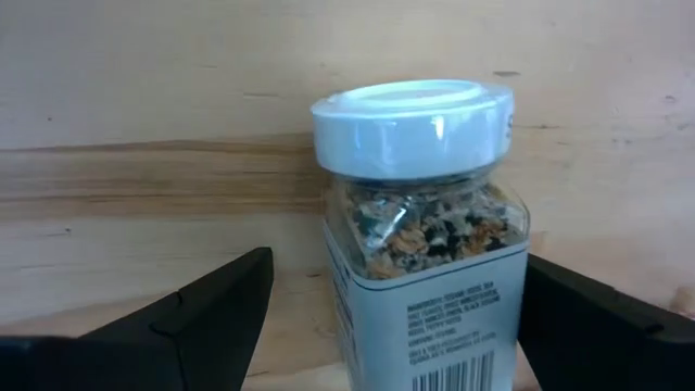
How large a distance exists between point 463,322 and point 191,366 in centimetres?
5.7

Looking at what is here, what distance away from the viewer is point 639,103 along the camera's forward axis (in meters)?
0.128

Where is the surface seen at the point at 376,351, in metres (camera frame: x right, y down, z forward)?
(0.006, 0.035, 0.081)

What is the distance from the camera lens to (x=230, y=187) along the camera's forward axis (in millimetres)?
99

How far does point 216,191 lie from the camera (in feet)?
0.321

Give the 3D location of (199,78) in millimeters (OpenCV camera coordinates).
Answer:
(-38, -30, 87)

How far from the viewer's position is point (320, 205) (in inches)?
4.24

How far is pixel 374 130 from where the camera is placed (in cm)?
6.3

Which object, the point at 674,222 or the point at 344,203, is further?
the point at 674,222

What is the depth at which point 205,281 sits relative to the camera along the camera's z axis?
0.080 m

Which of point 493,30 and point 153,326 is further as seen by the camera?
point 493,30

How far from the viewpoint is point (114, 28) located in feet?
0.259

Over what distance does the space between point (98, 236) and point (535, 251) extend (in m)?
0.150

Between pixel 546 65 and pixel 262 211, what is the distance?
0.100 meters

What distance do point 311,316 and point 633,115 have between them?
0.139 metres

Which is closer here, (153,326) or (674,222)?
(153,326)

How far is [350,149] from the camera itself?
66 millimetres

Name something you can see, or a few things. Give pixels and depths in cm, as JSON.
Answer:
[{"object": "white screw cap", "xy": [413, 125], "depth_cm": 6.2}, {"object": "small seasoning jar", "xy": [424, 234], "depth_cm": 7.1}]
